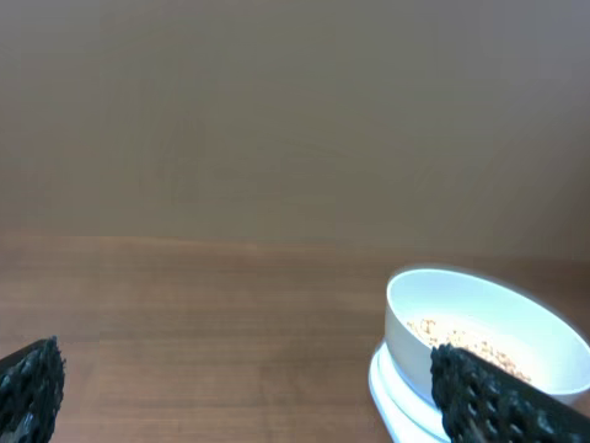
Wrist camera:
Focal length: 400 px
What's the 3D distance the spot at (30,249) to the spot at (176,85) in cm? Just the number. 30.3
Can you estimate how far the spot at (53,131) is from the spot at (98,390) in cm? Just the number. 36.8
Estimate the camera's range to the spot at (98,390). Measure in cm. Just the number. 33.3
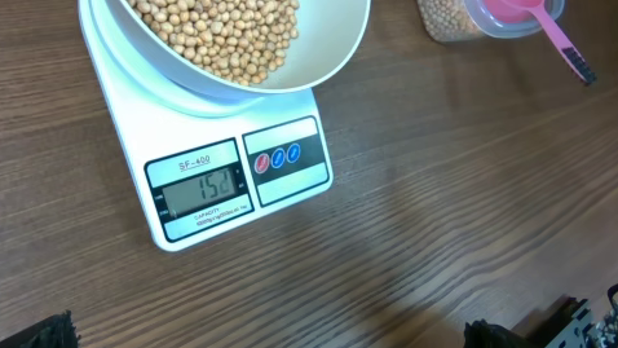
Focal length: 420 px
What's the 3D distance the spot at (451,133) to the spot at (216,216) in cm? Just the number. 28.4
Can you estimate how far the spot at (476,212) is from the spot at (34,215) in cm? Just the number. 41.3
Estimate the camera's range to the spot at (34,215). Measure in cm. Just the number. 24.0
